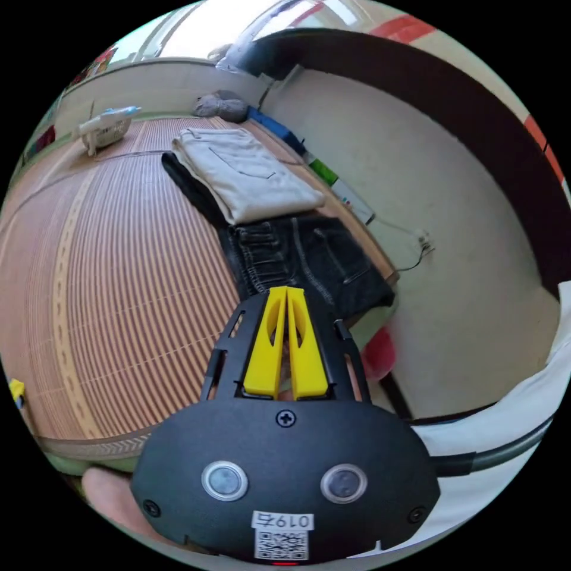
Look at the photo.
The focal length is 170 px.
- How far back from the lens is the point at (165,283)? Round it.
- 27cm
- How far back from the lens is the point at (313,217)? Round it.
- 50cm
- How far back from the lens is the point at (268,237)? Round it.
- 37cm
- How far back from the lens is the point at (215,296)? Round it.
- 30cm
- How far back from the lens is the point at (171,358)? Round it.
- 23cm
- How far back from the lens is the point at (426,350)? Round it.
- 87cm
